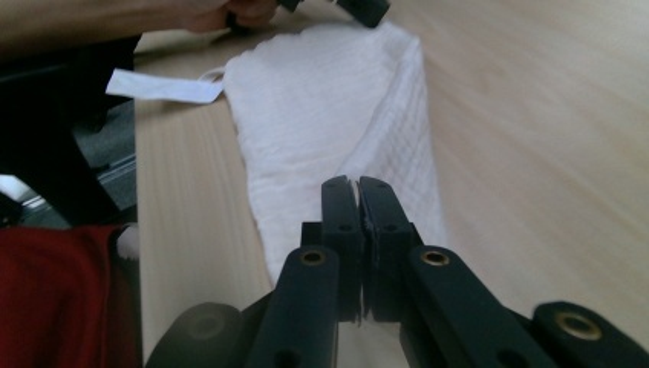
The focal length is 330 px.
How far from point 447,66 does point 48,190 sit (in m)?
0.485

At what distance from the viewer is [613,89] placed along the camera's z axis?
0.197 m

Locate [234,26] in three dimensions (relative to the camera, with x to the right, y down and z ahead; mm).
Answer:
(-89, -157, 333)

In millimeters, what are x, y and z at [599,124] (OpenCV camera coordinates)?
(153, -33, 183)

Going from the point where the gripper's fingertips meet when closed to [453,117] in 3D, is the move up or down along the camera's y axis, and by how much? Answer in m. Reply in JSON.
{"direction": "up", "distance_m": 0.048}

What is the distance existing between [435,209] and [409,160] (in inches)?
1.17

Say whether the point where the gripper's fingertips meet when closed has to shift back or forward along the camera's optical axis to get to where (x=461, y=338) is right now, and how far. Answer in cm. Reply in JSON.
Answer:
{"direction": "back", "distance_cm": 6.4}

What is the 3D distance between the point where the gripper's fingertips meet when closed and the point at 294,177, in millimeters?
94

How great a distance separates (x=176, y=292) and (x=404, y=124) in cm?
15.4

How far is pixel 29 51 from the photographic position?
0.311 metres

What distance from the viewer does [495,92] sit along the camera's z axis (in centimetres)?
21.5

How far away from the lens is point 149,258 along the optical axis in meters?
0.191

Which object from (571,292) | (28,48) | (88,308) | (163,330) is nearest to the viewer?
(571,292)

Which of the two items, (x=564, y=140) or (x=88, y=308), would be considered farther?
(x=88, y=308)

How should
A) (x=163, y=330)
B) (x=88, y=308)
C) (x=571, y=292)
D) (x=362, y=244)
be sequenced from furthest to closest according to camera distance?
(x=88, y=308) → (x=163, y=330) → (x=571, y=292) → (x=362, y=244)

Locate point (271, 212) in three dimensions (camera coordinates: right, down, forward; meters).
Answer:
(-0.030, 0.016, 0.189)

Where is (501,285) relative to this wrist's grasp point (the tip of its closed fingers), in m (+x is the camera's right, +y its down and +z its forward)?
(0.068, 0.038, 0.030)

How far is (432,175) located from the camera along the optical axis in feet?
0.600

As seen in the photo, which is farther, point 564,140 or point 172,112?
point 172,112

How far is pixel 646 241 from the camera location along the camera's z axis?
0.142 meters

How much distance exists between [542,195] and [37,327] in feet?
0.997

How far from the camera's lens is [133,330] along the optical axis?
0.755 feet

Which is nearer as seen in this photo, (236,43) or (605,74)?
(605,74)

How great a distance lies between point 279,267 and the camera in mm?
168

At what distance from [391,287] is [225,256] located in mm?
126

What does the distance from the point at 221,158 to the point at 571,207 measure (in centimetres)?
20.5

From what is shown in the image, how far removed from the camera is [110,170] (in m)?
1.315
